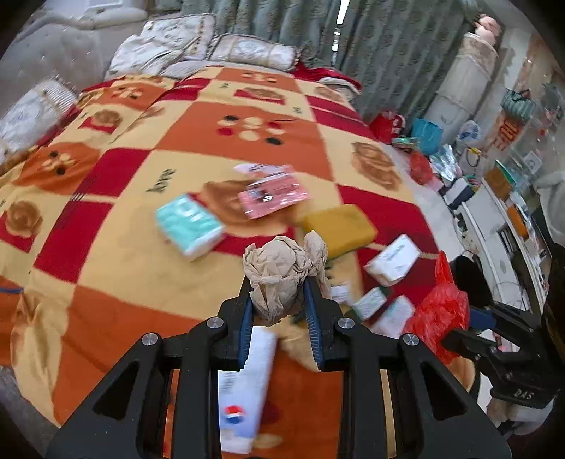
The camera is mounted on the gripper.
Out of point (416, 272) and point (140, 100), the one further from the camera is point (140, 100).
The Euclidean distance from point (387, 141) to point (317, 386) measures 2331 mm.
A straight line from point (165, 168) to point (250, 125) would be 224 mm long.
